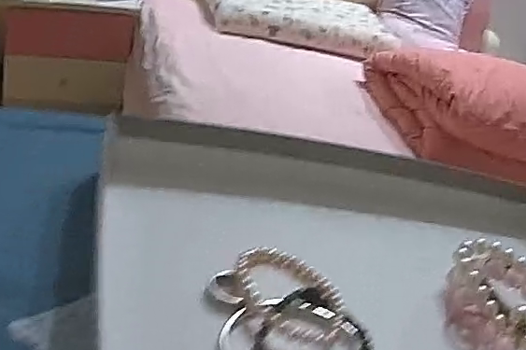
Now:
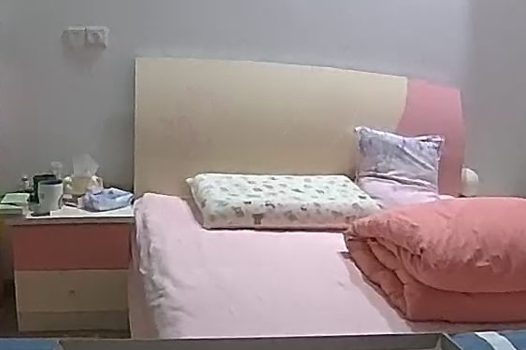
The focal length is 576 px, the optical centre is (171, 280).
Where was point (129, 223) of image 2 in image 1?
[133, 16]
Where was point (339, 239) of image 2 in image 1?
[356, 67]
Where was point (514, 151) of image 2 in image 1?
out of view
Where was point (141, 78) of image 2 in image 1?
out of view
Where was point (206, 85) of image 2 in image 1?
out of view
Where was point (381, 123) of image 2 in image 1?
out of view
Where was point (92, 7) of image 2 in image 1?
out of view
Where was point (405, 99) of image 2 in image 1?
out of view
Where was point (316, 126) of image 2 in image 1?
out of view
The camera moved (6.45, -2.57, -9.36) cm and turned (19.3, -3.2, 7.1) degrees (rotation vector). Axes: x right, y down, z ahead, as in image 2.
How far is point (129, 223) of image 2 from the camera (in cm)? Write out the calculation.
Same point in image 1: (133, 16)
Lens distortion: too large to triangulate
Depth ≈ 204.1 cm
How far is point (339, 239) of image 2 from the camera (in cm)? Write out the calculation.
Same point in image 1: (356, 67)
Lens distortion: too large to triangulate
Depth ≈ 187.7 cm
